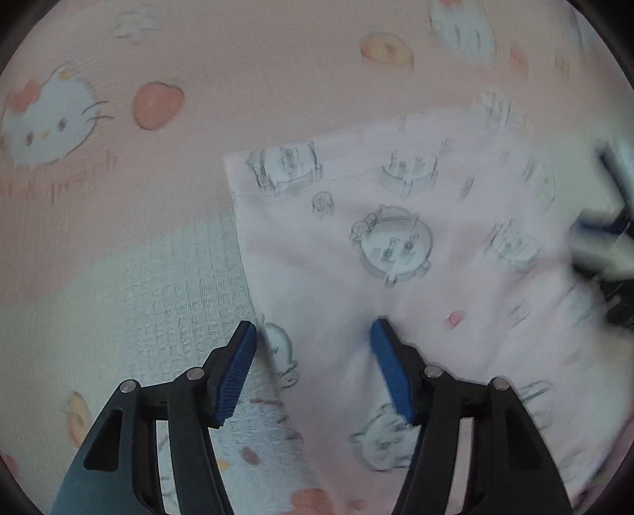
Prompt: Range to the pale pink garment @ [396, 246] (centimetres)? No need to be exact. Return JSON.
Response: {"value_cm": 13}

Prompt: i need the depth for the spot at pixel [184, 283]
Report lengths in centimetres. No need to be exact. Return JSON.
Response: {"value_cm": 14}

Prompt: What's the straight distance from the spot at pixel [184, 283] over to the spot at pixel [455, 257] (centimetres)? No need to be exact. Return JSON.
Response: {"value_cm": 17}

